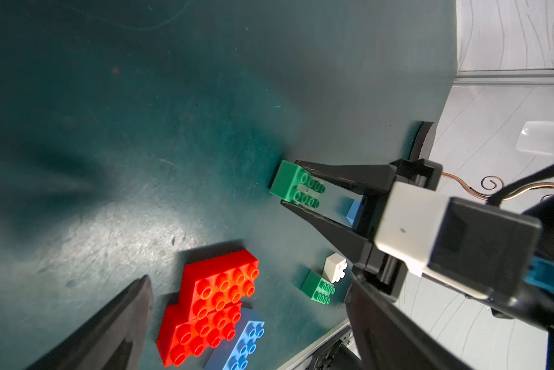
Q: up or down in the picture so the gripper points at the blue brick at (230, 354)
A: Down.
Q: distance from fingertips to the green building block at (316, 287)?
A: 239 mm.
Q: I'm aiming for the blue brick at (230, 354): left or right from here?
A: Left.
Q: Along the line the hand is pointing, how far ahead of the fingertips does the blue brick at (230, 354) lie?
A: 45 mm.
